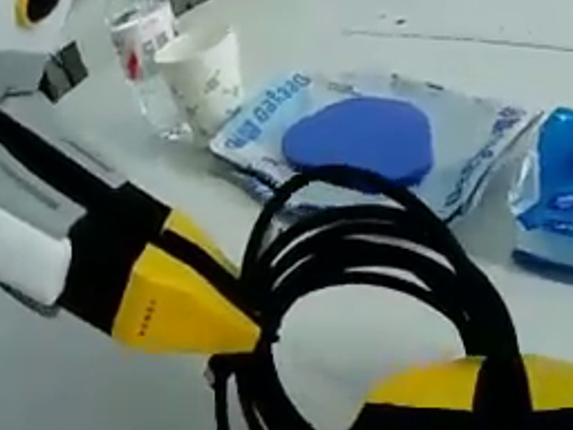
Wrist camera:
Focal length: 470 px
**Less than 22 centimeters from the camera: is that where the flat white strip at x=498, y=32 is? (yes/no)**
no

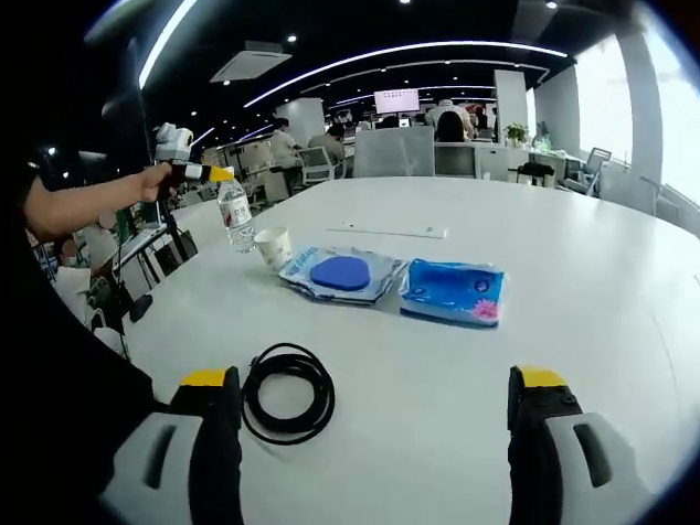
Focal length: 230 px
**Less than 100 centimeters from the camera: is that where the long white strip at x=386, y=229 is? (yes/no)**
yes

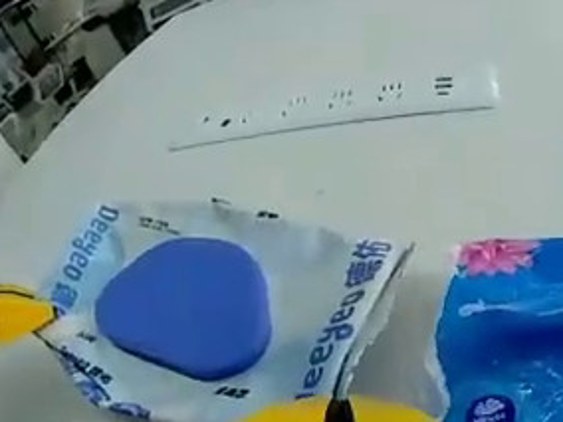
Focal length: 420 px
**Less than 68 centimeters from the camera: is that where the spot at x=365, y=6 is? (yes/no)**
yes

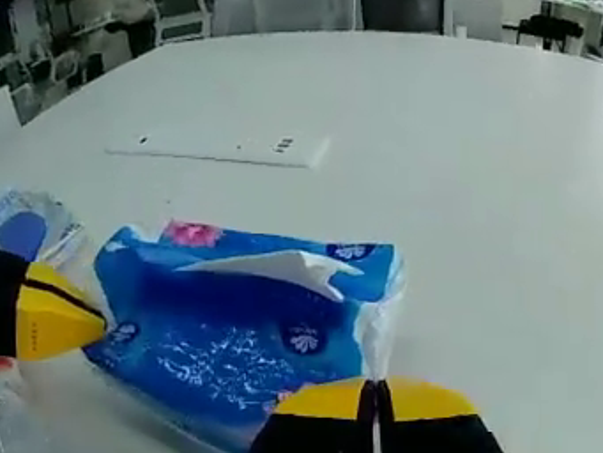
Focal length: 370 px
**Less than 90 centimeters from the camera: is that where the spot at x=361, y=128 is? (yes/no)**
yes

